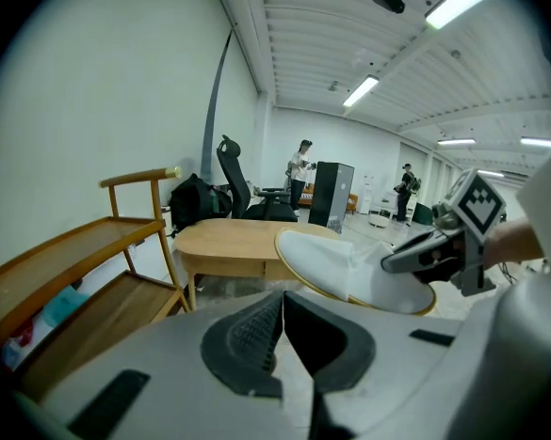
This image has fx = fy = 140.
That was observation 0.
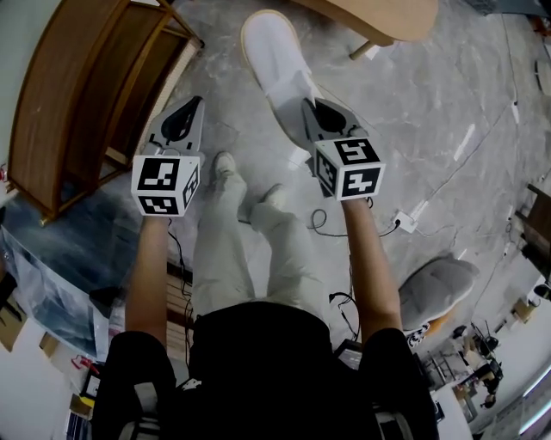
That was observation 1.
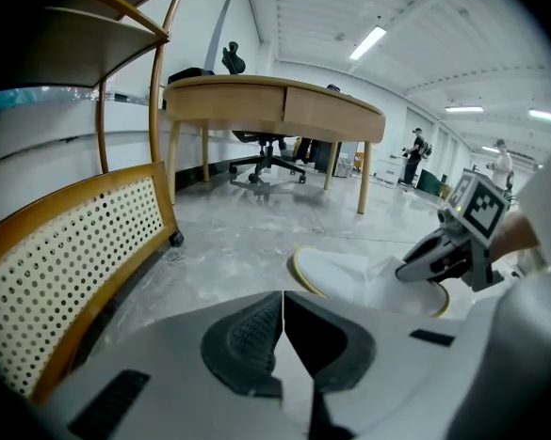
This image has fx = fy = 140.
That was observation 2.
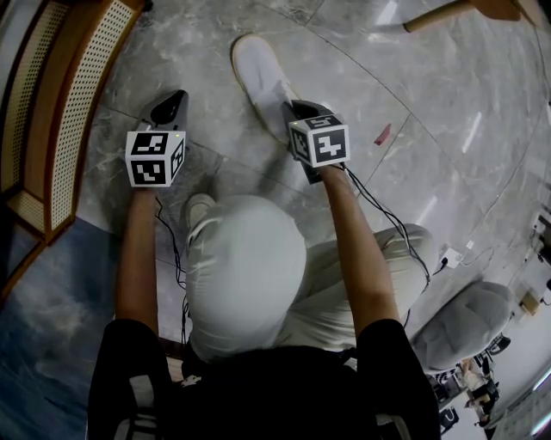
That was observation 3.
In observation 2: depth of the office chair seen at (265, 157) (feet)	4
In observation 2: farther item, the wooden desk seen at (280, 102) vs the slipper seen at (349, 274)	wooden desk
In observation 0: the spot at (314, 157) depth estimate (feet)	12
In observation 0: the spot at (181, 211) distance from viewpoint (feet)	3
